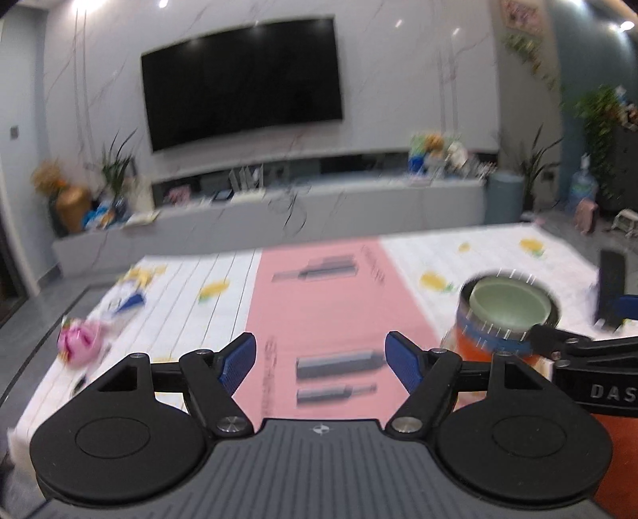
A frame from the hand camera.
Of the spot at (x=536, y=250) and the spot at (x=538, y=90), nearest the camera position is the spot at (x=536, y=250).
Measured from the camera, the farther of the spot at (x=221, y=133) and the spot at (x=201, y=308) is the spot at (x=221, y=133).
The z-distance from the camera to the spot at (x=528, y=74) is 1.4 m.
